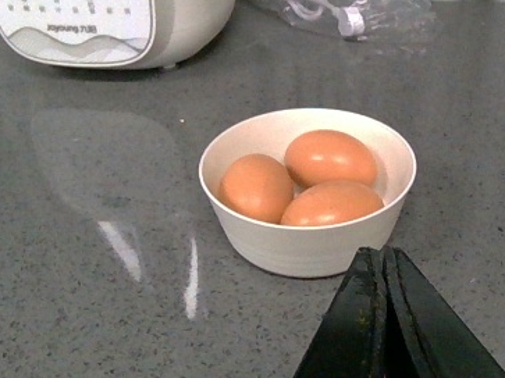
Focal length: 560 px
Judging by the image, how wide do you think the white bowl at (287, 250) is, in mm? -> about 109mm
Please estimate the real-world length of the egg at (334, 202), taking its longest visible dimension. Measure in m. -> about 0.049m
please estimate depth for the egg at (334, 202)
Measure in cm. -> about 27.9cm
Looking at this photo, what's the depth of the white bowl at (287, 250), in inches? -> about 10.7in
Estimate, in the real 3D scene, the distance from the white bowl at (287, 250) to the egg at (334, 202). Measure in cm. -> about 3.4cm
